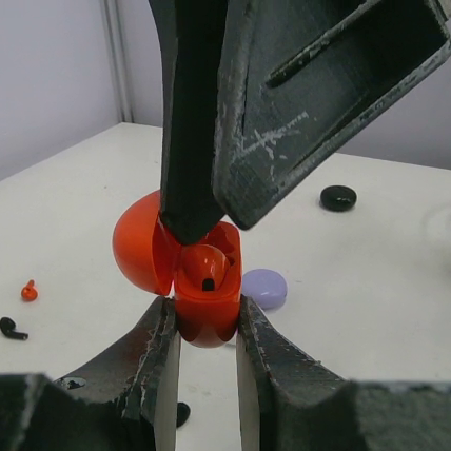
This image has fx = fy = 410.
[request] Lateral offset, tool tip to the black earbud @ column 8, row 326?
1) 194 mm to the right 2) 194 mm to the left
[reply] 2
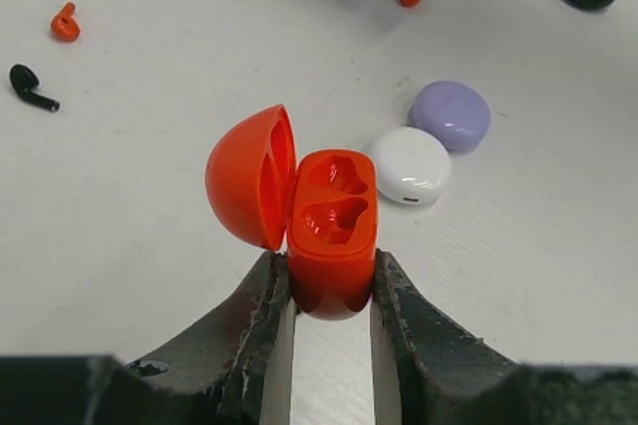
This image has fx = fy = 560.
[request] Lateral offset, tool tip to the black earbud @ column 24, row 79?
1) 176 mm to the left 2) 176 mm to the right
[reply] 1
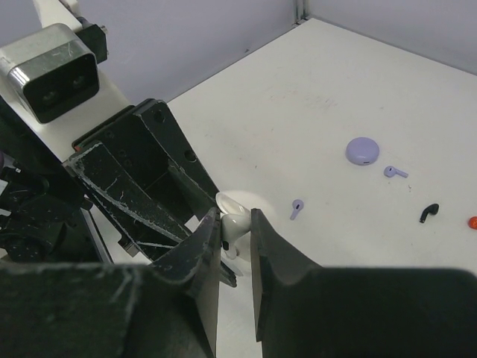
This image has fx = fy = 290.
[request] Lateral offset, tool tip to the lilac earbud @ column 390, row 171?
1) 227 mm to the right 2) 227 mm to the left
[reply] 1
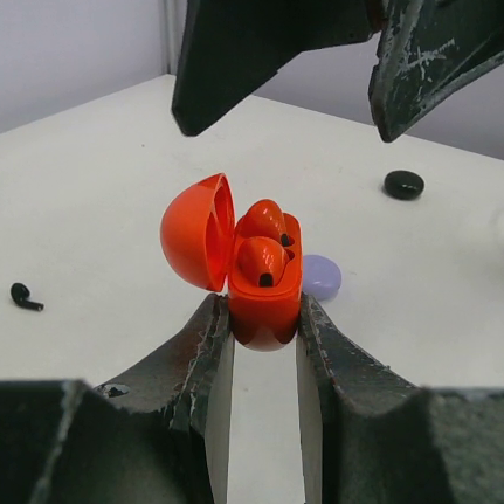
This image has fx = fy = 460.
[request] Lateral offset, tool tip to the red earbud @ column 263, row 219 in mm? Roughly is fine.
[reply] 1 mm to the left
